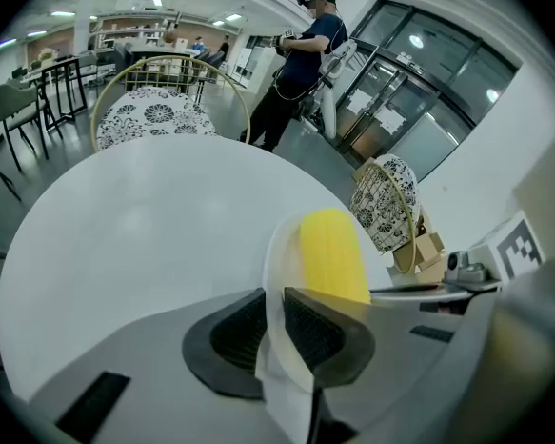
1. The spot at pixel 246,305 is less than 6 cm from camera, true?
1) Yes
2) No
2
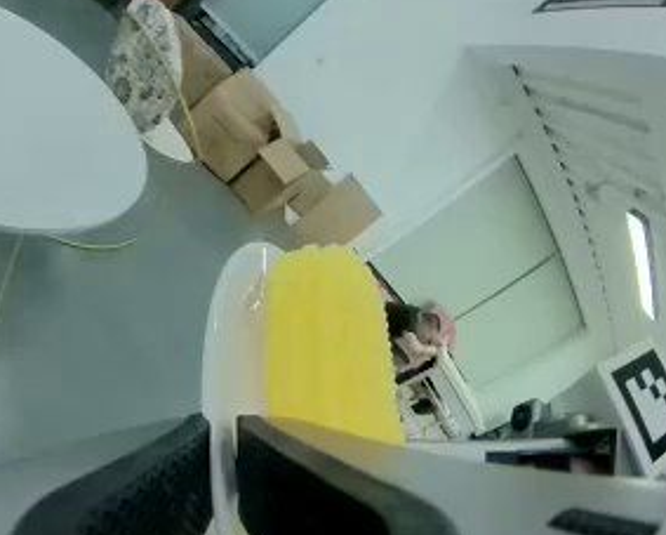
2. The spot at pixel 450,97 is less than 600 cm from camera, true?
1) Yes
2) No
1
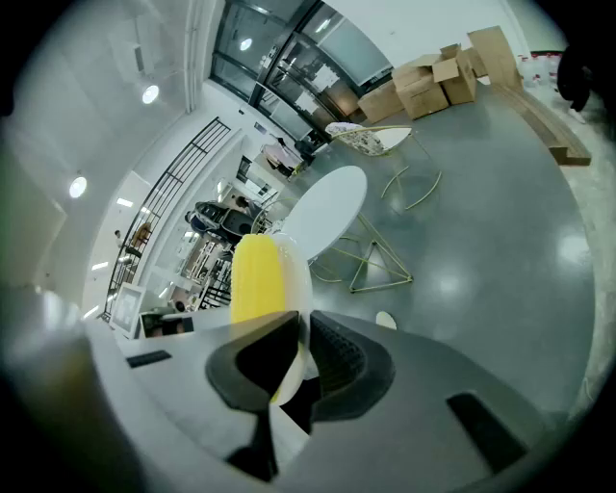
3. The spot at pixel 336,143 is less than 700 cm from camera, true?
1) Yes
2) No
1
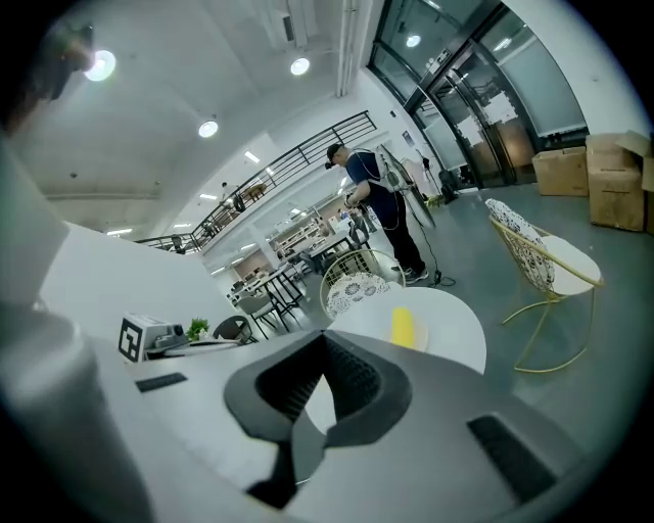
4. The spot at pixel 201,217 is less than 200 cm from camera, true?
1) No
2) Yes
1
